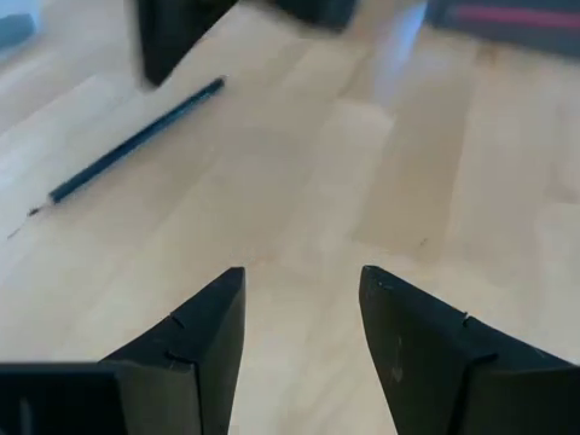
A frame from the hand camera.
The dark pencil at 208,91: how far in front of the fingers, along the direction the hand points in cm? The approach-axis offset between the TCP and the dark pencil at 208,91 is 21.8 centimeters.
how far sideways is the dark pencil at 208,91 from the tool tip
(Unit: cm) Taken left-right from the claw, the dark pencil at 208,91 is located 5.2 centimeters to the left.
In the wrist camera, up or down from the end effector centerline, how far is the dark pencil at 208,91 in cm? To bring the jaws onto the dark pencil at 208,91 vertically in the wrist view, the gripper should travel 4.7 centimeters up.
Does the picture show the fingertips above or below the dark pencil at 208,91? The fingertips appear below the dark pencil at 208,91 in the picture.
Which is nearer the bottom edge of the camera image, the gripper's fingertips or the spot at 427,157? The gripper's fingertips are nearer the bottom of the camera image than the spot at 427,157.
